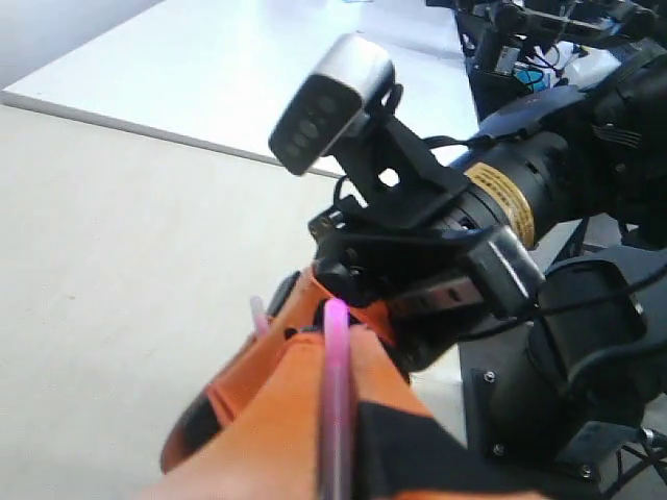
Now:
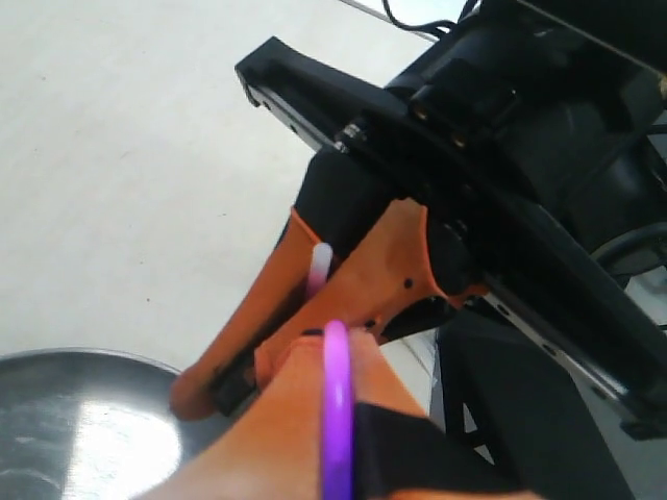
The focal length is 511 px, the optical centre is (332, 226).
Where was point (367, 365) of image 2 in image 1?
on the gripper
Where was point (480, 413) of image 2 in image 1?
out of view
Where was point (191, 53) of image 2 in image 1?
[201, 244]
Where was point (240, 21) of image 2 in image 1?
[242, 207]
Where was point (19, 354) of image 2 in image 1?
out of view
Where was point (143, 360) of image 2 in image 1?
out of view
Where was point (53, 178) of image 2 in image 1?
[83, 386]
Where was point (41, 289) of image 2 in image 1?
out of view
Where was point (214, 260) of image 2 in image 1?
hidden
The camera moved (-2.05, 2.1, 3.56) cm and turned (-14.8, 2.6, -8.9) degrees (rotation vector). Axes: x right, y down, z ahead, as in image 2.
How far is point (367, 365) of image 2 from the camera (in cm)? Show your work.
Match in image 1: it moves with the camera, so can't triangulate
Depth by eye ~ 9.6 cm
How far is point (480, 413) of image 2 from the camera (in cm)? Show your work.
Match in image 1: out of view, so can't triangulate
Depth by eye ~ 40.0 cm
